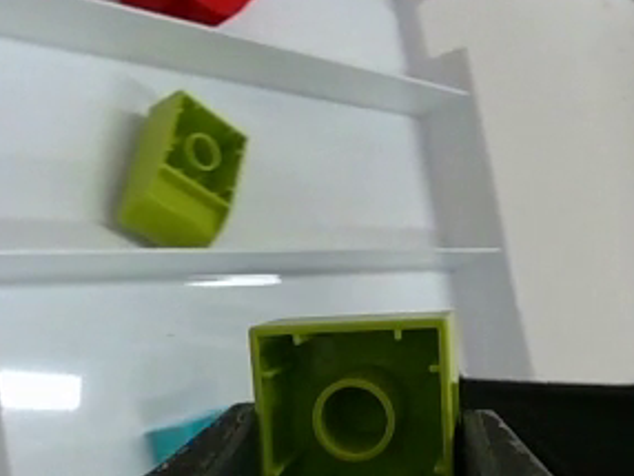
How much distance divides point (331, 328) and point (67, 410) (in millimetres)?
161

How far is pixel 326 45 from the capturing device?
414 mm

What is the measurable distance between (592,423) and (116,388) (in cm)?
15.2

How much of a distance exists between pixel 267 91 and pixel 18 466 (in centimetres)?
18.7

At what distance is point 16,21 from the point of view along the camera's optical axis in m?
0.287

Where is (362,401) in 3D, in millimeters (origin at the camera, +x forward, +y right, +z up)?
(144, 8, -28)

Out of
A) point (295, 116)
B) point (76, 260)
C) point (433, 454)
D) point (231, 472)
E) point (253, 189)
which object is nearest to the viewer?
point (231, 472)

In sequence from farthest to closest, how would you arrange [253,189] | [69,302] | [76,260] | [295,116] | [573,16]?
[573,16], [295,116], [253,189], [69,302], [76,260]

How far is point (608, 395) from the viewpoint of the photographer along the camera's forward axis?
0.776 feet

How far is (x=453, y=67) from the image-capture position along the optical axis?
1.440 feet

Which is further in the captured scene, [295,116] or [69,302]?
[295,116]

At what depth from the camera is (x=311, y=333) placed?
0.458 ft

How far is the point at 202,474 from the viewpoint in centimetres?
10.9

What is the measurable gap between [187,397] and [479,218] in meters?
0.188

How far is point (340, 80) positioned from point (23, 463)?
0.680ft

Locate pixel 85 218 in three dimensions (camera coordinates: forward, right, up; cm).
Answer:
(29.7, -7.5, 0.6)

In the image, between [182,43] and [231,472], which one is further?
[182,43]

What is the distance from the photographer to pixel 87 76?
12.34 inches

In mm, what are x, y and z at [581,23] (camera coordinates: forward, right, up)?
(641, 196, 158)

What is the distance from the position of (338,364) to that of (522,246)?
37.8cm

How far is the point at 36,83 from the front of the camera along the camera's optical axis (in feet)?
0.979

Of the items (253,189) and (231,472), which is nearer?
(231,472)

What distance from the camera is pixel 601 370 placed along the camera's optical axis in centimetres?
53.6
